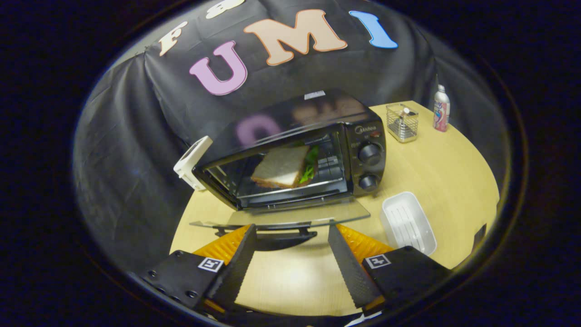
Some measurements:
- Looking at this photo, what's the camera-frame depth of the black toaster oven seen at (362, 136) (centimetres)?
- The black toaster oven seen at (362, 136) is at a depth of 18.0 cm.
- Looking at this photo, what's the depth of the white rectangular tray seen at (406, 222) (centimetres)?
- The white rectangular tray seen at (406, 222) is at a depth of 20.2 cm.
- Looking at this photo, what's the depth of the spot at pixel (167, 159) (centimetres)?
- The spot at pixel (167, 159) is at a depth of 66.5 cm.
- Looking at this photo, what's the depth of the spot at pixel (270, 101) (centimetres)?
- The spot at pixel (270, 101) is at a depth of 63.5 cm.
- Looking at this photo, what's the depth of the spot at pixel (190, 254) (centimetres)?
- The spot at pixel (190, 254) is at a depth of 6.3 cm.
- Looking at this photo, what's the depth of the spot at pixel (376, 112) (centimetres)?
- The spot at pixel (376, 112) is at a depth of 54.2 cm.
